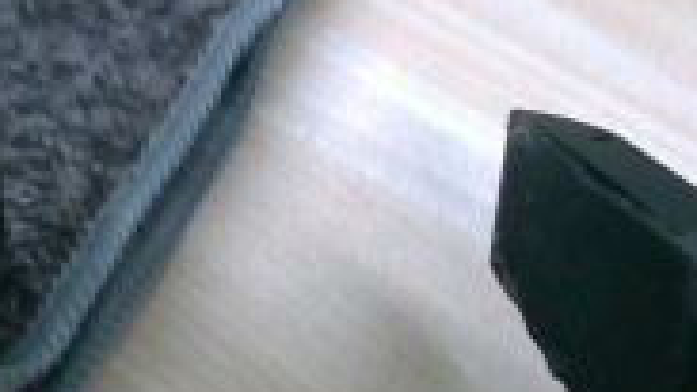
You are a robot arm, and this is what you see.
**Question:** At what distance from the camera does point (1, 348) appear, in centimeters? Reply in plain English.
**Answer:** That's 9.9 cm.

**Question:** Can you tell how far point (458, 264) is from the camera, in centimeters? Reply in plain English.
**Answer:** Approximately 13.0 cm.

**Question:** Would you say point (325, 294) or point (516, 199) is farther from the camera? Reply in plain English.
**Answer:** Point (325, 294), it's more distant.

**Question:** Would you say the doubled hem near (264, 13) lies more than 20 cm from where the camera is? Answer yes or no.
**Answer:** no

